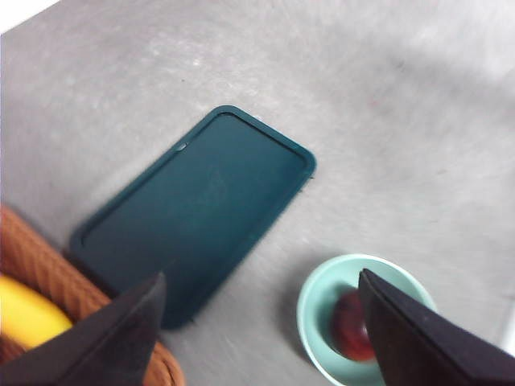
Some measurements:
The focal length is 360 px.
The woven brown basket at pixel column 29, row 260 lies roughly 30.7cm from the fingertips.
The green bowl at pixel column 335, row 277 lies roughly 26.1cm from the fingertips.
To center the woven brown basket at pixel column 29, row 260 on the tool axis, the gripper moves 21.7cm to the left and 10.6cm down.
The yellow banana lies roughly 27.9cm from the fingertips.
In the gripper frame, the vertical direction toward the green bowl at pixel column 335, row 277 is down.
